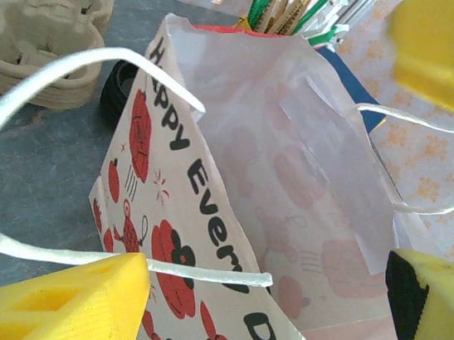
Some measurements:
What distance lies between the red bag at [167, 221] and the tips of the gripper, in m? 0.101 meters
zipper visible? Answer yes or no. no
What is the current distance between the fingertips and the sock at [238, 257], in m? not visible
